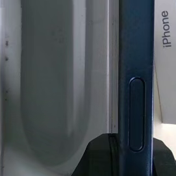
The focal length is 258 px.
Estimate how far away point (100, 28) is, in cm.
11.9
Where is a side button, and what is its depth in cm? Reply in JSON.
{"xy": [137, 113], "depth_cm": 6.4}
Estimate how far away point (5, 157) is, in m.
0.098
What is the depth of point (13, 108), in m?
0.098
